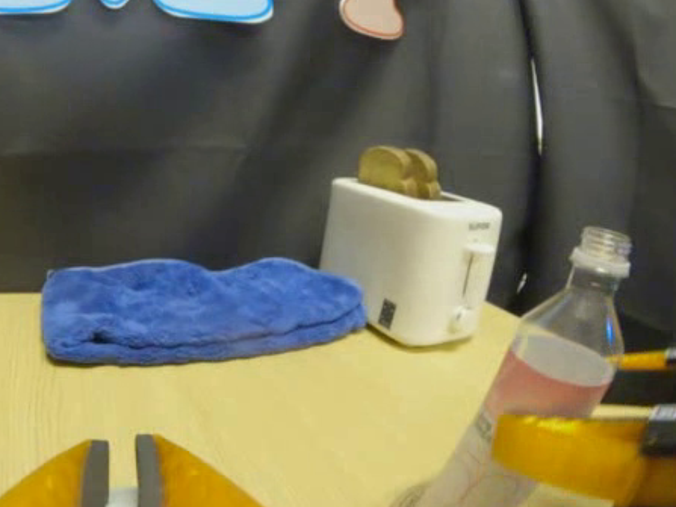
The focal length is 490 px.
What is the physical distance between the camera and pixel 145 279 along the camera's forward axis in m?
0.530

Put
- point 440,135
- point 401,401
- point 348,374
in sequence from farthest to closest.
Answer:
point 440,135, point 348,374, point 401,401

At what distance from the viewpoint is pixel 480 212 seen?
530 mm

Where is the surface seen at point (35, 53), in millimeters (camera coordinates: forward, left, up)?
(417, 313, 262)

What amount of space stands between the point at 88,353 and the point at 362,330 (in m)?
0.319

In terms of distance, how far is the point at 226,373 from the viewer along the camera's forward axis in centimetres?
43.0

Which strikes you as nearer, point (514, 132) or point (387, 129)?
point (387, 129)

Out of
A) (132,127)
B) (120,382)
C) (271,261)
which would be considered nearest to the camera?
(120,382)

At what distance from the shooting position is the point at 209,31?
53.3 cm

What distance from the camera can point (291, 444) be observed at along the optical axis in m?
0.341

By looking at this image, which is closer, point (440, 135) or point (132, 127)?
point (132, 127)

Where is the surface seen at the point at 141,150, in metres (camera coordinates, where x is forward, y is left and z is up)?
(0.524, 0.226, 0.141)

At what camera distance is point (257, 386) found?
1.367ft

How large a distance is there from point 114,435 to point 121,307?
0.191 m

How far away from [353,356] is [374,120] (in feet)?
1.333

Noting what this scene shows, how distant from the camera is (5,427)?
0.266m

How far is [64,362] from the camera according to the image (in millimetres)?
377

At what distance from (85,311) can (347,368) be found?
274 mm

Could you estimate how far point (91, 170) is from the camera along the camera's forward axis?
0.494 m

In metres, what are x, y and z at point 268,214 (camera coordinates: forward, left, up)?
(0.652, 0.094, 0.060)

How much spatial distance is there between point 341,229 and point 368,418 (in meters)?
0.310

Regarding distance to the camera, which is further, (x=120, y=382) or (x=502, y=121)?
(x=502, y=121)

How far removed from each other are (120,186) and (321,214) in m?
0.295
